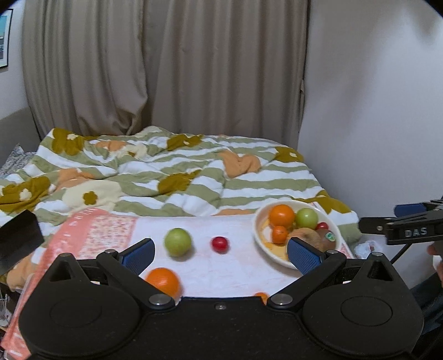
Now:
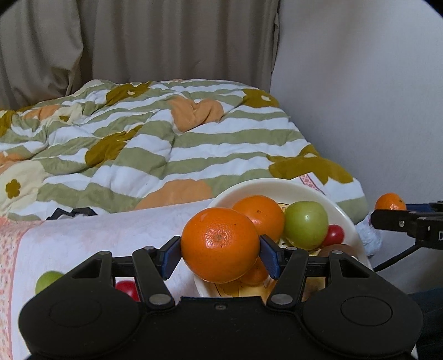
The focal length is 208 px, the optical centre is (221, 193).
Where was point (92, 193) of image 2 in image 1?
[169, 210]
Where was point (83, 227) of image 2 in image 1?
[184, 218]
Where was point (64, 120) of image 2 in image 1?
[131, 155]
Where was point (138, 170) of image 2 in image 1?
[202, 199]
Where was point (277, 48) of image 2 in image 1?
[302, 110]
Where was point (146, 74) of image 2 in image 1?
[196, 127]
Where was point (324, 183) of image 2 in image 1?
[328, 213]
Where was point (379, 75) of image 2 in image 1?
[376, 131]
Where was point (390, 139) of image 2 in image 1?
[384, 181]
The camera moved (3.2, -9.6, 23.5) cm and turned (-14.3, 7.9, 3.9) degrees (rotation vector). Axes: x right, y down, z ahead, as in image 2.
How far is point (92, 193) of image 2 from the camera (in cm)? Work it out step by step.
Match in image 1: (169, 210)
Lens distortion: too large to triangulate
Depth ≈ 42.3 cm
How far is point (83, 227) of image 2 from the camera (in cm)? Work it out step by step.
Match in image 1: (184, 218)
Lens distortion: too large to triangulate
Depth ≈ 23.0 cm
